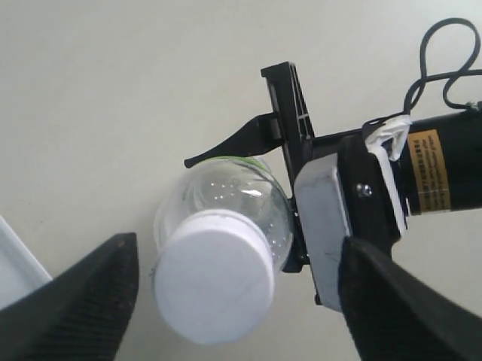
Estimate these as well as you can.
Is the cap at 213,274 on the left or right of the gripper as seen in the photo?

left

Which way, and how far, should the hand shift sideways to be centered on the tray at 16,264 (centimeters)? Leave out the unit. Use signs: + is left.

19.5

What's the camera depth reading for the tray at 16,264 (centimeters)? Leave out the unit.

32.4

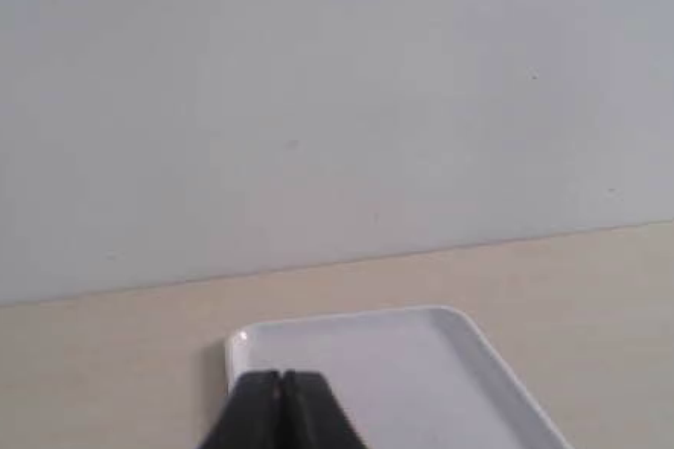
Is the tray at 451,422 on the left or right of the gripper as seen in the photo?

right

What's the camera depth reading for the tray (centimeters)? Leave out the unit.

49.2

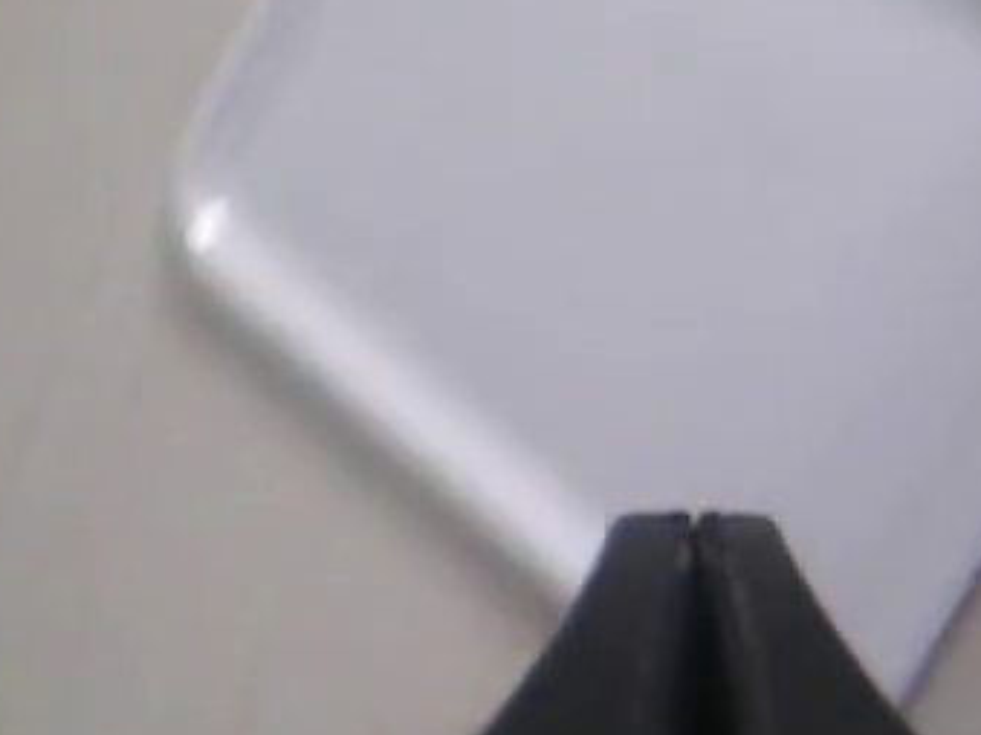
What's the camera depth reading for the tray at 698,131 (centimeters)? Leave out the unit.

39.0

